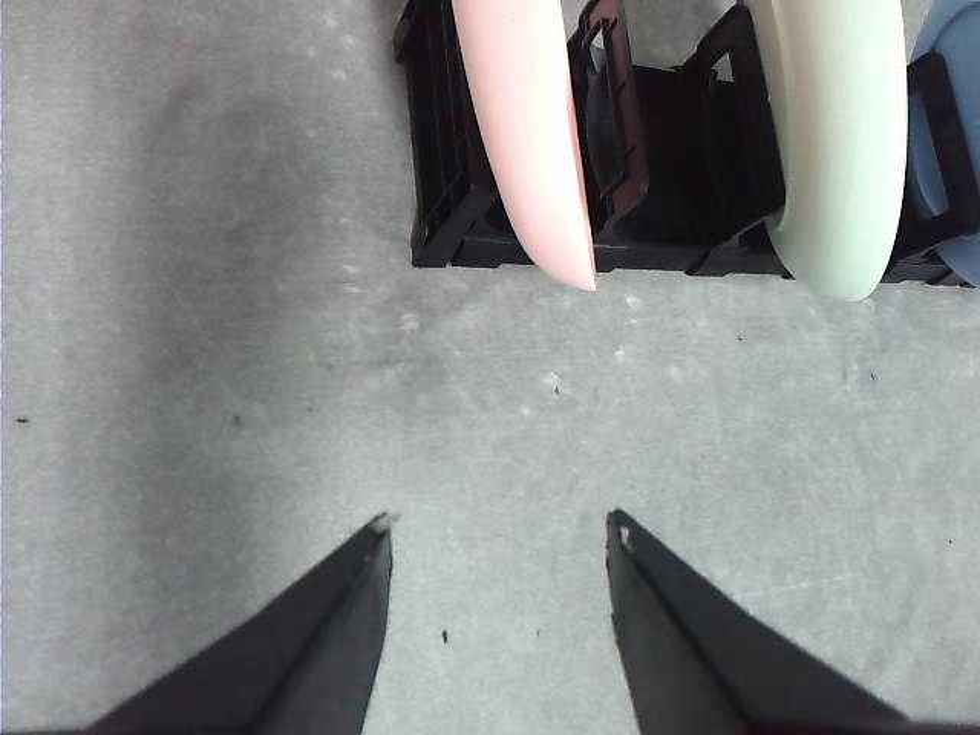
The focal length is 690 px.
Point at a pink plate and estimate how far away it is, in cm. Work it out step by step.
Pixel: (529, 138)
Edge pixels: (485, 150), (578, 136)
Size in the image = √((578 - 485)² + (150 - 136)²) = 94 px
Physical size ≈ 3.0 cm
Distance from the camera = focal length · physical size / size in the image = 690 · 3.0 / 94 = 22.0 cm
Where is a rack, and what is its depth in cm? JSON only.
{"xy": [674, 170], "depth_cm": 38.2}
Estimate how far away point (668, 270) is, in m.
0.375
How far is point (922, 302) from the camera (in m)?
0.456
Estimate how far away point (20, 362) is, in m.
0.259
